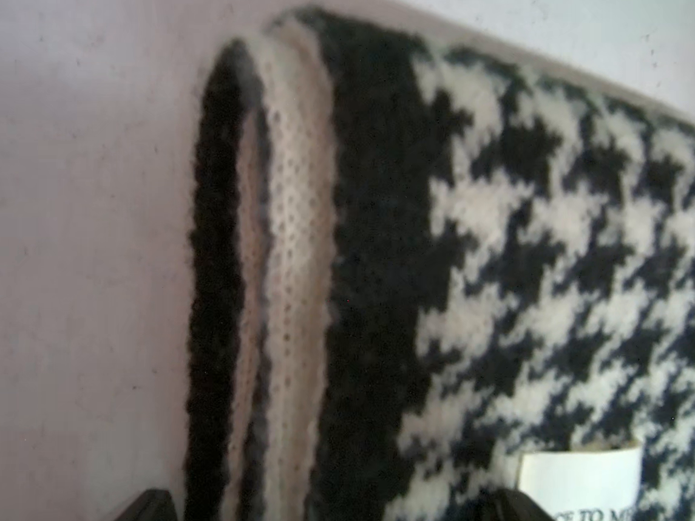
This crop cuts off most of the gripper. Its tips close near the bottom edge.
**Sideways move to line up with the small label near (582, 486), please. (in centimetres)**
6.4 centimetres right, approximately.

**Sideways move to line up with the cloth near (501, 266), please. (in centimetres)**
3.1 centimetres right, approximately.

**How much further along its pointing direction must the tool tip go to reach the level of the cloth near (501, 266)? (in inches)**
The cloth near (501, 266) is 0.2 inches ahead.

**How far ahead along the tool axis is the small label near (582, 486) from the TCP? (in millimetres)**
It's 8 millimetres.

